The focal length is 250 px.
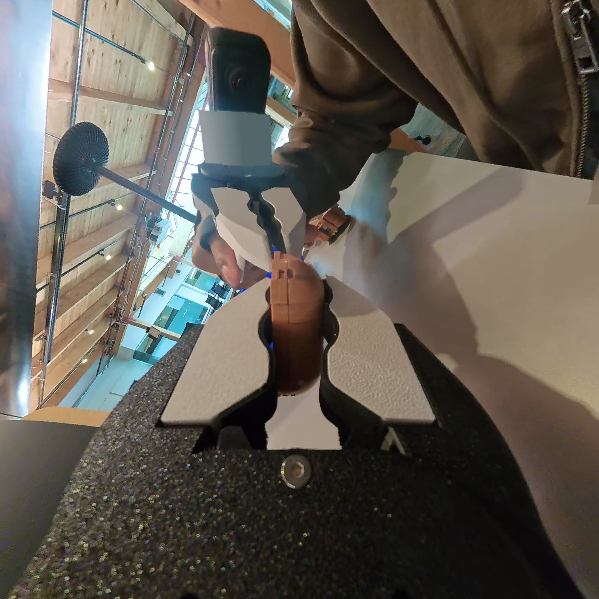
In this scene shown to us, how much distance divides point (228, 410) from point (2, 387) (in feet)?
15.877

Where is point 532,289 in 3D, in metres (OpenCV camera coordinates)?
(0.139, -0.006, 0.150)

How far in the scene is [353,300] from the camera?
10.8 cm

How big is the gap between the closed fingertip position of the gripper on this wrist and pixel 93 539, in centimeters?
11.9

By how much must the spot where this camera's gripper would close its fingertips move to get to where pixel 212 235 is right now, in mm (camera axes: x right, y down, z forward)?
(-69, -41, 57)

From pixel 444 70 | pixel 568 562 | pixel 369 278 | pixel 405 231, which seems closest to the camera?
pixel 568 562

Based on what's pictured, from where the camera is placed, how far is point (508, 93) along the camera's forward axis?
0.164 m

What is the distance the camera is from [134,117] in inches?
173.02

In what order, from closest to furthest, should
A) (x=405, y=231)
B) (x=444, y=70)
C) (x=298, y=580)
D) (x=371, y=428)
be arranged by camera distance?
(x=298, y=580) < (x=371, y=428) < (x=444, y=70) < (x=405, y=231)

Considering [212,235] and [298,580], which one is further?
[212,235]

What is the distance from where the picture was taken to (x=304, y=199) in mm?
204

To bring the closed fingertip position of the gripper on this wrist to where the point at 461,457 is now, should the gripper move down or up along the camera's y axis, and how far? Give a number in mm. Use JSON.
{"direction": "down", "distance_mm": 44}

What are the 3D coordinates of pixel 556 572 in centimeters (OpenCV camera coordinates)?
(4.2, 4.5, 4.1)

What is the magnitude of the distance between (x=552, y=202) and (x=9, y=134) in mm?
2824

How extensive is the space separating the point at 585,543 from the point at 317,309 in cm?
13.6

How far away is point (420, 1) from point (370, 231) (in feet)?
0.745

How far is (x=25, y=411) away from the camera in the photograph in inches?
140.28

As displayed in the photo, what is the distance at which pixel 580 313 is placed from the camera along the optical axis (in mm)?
126

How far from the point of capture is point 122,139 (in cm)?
437.6

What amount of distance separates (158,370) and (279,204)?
151 mm

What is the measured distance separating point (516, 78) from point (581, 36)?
0.038m

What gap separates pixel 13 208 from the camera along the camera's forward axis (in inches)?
76.91

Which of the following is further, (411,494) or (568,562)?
(568,562)

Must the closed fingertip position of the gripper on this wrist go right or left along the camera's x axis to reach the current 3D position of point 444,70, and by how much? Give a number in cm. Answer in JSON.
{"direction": "right", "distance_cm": 10.4}

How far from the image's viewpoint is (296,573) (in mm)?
38

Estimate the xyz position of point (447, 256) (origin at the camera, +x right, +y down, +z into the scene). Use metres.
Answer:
(0.129, -0.038, 0.219)
